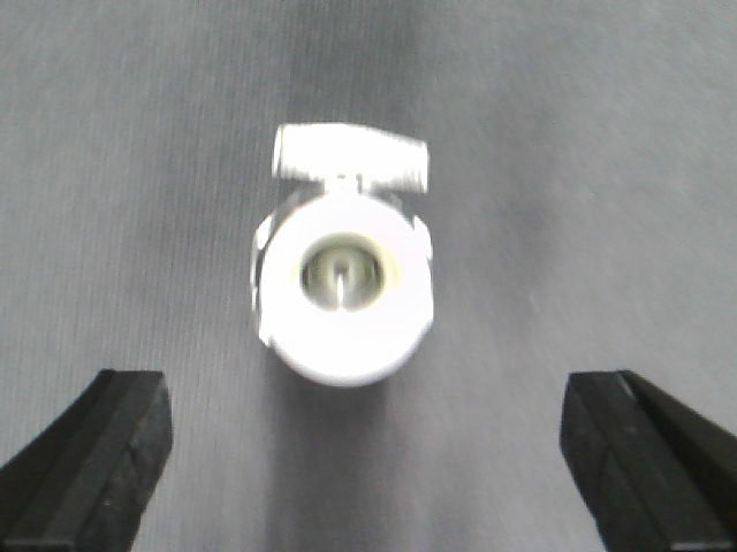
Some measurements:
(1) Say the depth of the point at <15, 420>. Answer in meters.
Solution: around 0.233 m
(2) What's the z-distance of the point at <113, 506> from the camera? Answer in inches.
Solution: around 3.5 in
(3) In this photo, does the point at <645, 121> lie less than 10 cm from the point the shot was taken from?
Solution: no
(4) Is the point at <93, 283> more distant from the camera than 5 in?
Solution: yes
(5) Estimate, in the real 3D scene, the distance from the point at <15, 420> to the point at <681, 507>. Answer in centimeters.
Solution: around 24.4 cm
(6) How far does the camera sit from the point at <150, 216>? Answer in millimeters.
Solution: around 230 mm
